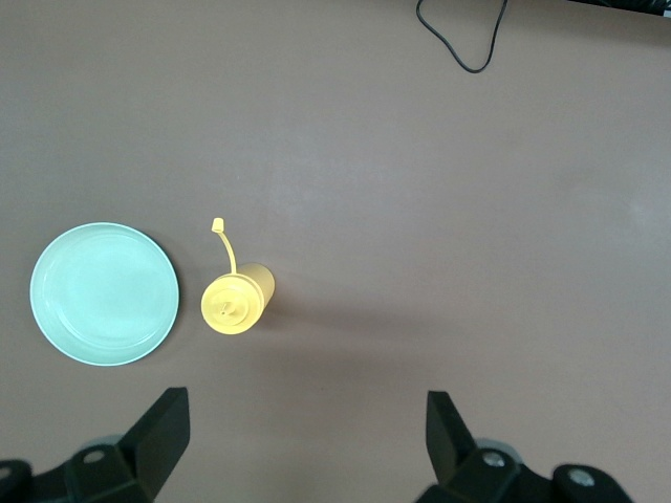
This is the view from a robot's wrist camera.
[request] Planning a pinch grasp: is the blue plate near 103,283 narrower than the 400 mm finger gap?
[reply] yes
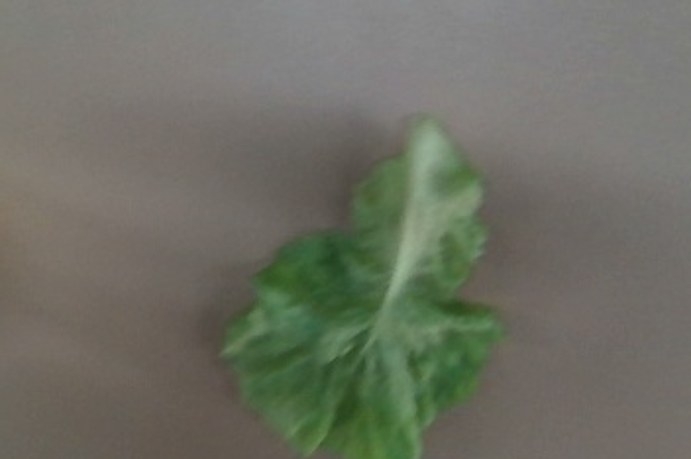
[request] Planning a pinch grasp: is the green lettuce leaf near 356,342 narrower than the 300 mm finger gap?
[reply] yes
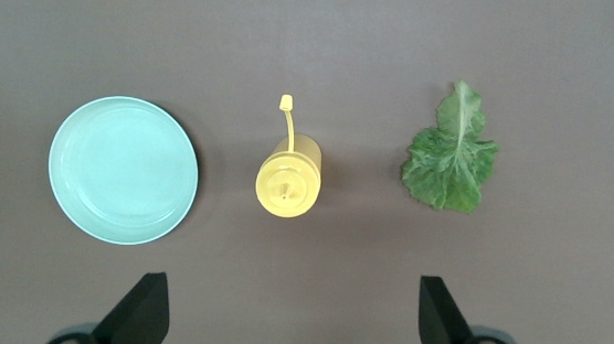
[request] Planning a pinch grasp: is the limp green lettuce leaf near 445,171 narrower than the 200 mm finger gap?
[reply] yes
